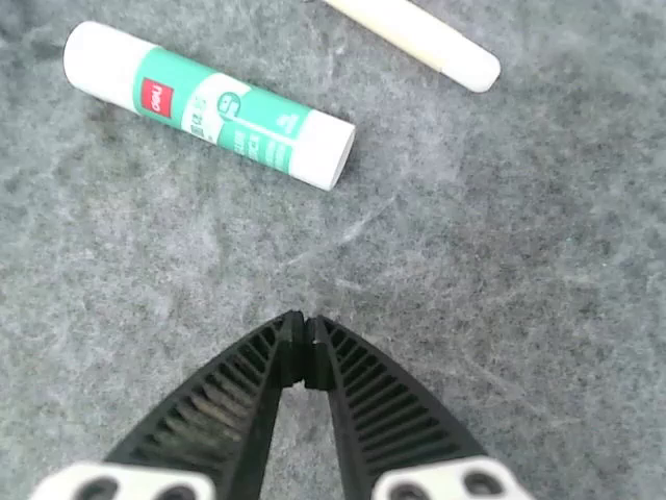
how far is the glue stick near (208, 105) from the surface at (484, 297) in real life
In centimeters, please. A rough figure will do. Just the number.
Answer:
10
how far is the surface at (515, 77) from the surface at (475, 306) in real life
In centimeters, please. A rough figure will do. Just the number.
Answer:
7
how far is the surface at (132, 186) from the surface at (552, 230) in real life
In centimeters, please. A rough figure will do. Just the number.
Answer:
13
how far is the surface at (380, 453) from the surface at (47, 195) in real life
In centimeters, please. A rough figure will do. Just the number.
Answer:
12
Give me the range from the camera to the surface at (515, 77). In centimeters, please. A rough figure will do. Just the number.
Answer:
15
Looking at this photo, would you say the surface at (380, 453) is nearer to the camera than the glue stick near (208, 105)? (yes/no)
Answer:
Yes.
